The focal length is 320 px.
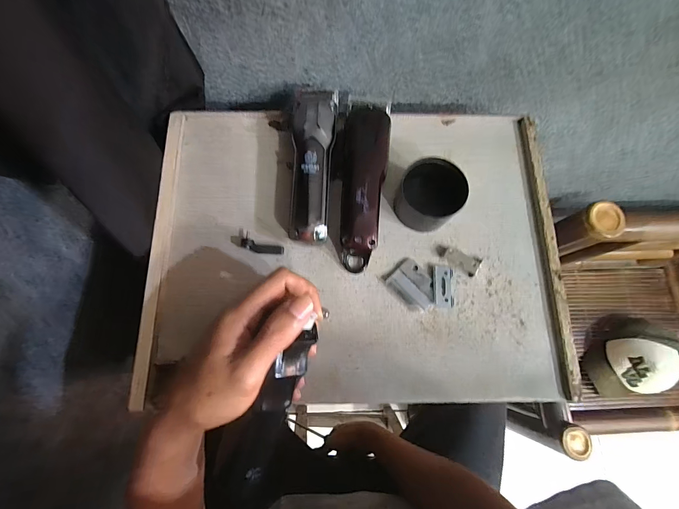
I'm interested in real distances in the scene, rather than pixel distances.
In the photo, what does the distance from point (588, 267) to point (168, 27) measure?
42.58 inches

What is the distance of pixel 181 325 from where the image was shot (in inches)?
11.83

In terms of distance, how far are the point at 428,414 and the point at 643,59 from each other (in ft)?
1.967

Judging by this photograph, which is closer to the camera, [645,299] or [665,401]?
[665,401]

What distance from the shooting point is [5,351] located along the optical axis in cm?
28.5

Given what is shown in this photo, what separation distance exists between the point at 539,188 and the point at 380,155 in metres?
0.174

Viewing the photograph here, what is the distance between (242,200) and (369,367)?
0.211 metres

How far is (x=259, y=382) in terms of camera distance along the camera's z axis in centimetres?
22.8

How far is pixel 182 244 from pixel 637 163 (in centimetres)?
69.4

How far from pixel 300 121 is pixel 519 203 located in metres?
0.242

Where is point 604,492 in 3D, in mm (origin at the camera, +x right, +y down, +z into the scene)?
(276, 249, 338)

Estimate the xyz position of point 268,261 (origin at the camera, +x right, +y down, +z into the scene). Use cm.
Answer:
(-7.1, 0.7, 32.2)

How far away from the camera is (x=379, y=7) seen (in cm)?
28.8

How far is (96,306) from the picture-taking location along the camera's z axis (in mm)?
388

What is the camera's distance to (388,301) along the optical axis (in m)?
0.316

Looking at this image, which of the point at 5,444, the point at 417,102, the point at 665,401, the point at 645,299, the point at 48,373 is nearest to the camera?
the point at 5,444

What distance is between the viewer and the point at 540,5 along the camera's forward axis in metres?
0.290

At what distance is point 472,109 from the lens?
416 mm

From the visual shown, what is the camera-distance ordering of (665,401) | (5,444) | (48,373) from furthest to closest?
1. (665,401)
2. (48,373)
3. (5,444)

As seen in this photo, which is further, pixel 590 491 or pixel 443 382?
pixel 590 491

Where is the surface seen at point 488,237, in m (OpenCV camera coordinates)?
(0.154, -0.017, 0.336)

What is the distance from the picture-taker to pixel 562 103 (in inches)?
15.98
